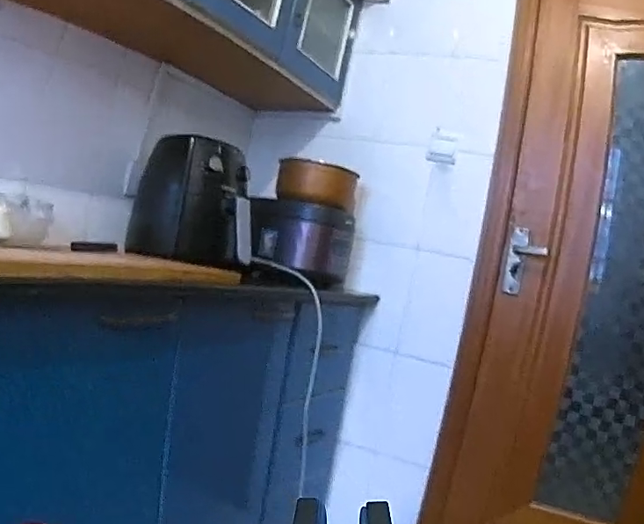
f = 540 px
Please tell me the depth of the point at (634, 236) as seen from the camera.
1243 mm

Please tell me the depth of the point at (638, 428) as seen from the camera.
1189 mm

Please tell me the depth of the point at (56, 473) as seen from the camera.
631 mm

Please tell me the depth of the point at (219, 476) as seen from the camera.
992 mm

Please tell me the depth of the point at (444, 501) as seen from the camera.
1378 mm

